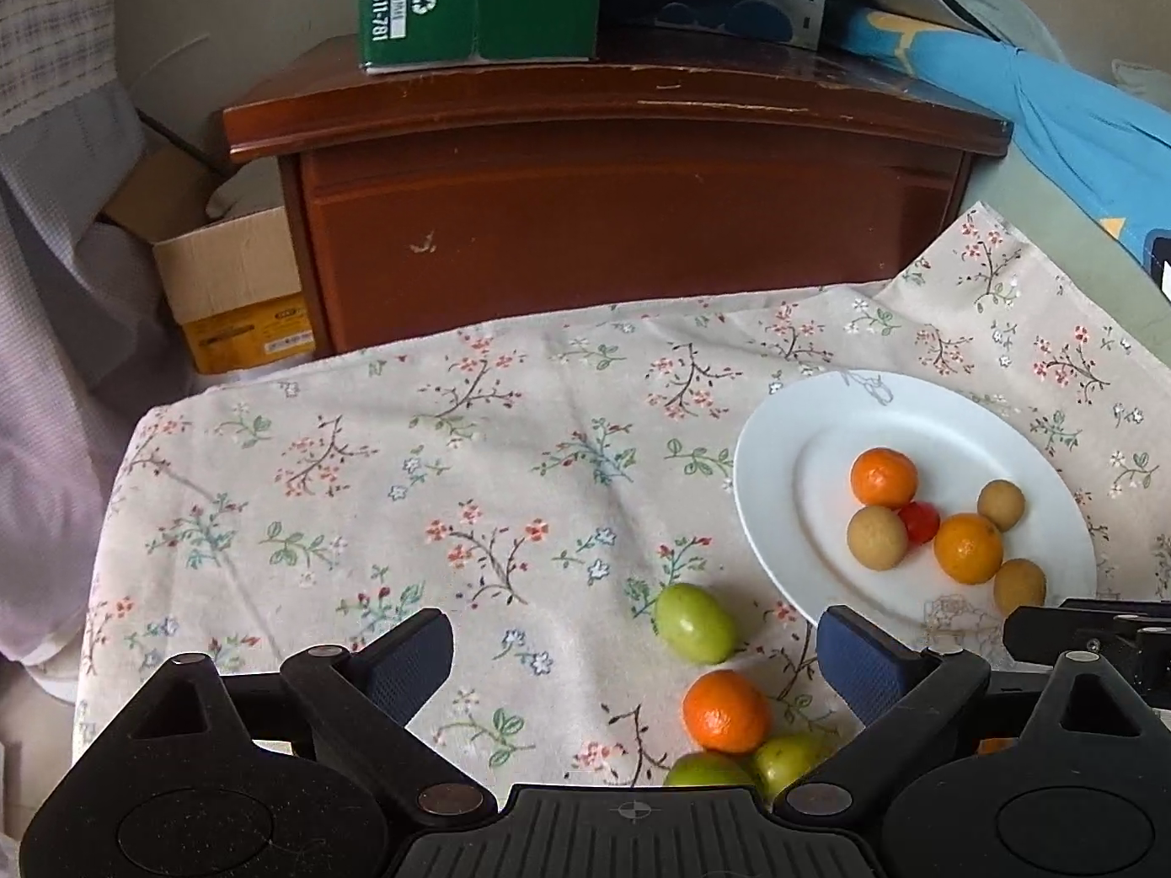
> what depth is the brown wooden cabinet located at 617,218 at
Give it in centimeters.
34.4 centimeters
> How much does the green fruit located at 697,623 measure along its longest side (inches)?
1.4 inches
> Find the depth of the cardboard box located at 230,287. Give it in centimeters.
39.3 centimeters
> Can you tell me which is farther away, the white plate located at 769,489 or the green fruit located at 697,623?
the white plate
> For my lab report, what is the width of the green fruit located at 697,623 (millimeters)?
25 millimeters
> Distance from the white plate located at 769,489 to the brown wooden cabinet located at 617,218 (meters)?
0.178 meters
